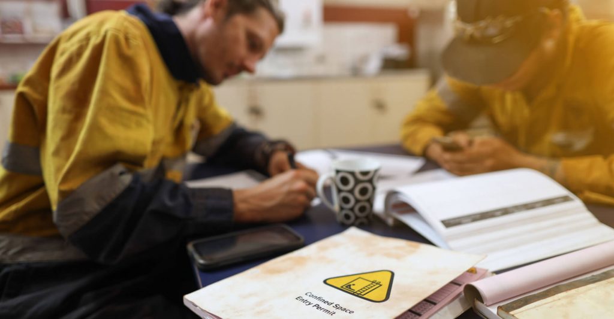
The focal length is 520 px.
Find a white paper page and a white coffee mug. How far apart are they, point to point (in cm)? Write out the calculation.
White paper page: at (483, 193), depth: about 72.5 cm
White coffee mug: at (351, 189), depth: about 73.1 cm
Offset in the image plane: about 18.3 cm
Depth offset = 73.1 - 72.5 = 0.6 cm
Distance = sqrt(offset in the image plane^2 + depth offset^2) = sqrt(18.3^2 + 0.6^2) = 18.3 cm
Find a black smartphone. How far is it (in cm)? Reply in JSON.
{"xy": [244, 245], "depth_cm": 67.9}
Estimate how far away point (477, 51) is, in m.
0.91
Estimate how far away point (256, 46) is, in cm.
103.4
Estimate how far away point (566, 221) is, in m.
0.69
